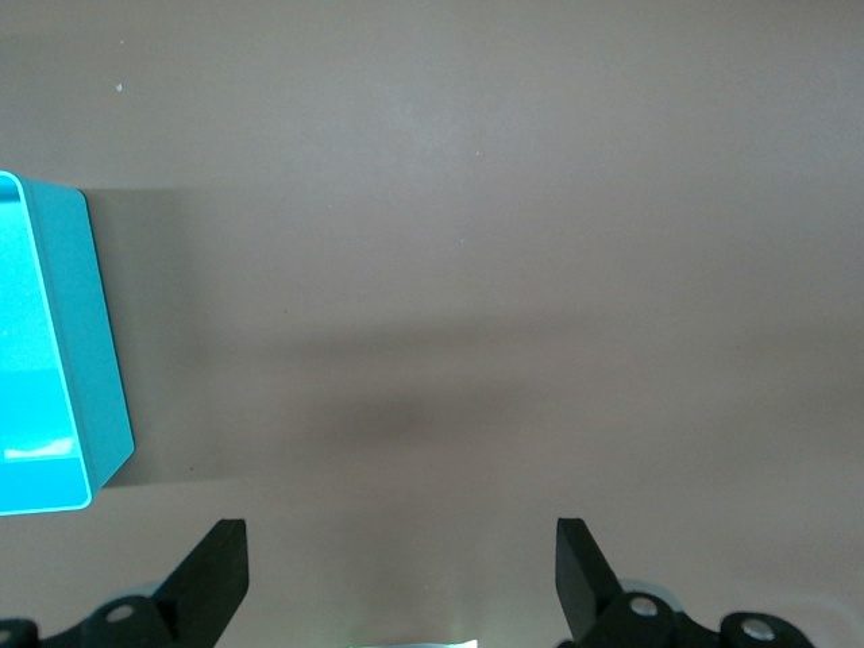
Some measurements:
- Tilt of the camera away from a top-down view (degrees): 13
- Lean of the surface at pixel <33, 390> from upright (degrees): 89
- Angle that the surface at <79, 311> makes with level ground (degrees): 84
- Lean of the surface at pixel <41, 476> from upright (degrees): 8
